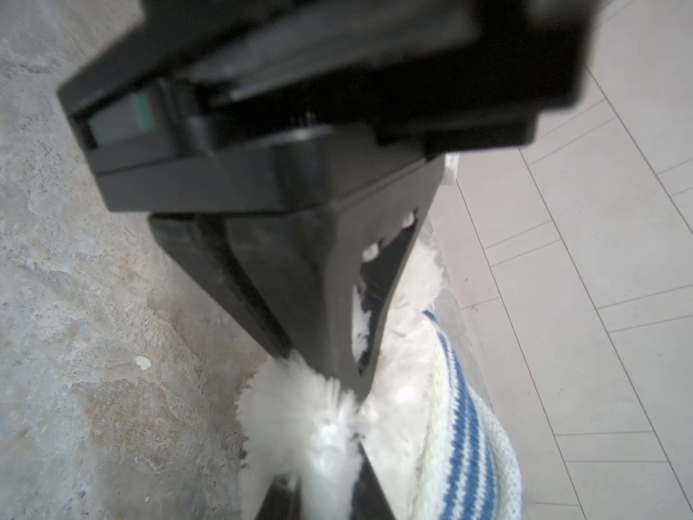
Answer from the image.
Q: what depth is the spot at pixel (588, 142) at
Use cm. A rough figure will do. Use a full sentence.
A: Seen from the camera, the spot at pixel (588, 142) lies at a depth of 57 centimetres.
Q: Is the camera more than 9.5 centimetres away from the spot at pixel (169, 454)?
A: Yes.
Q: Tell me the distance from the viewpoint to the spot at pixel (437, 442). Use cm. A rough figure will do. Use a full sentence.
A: The estimated depth of the spot at pixel (437, 442) from the camera is 10 centimetres.
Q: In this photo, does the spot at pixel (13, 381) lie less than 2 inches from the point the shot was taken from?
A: No.
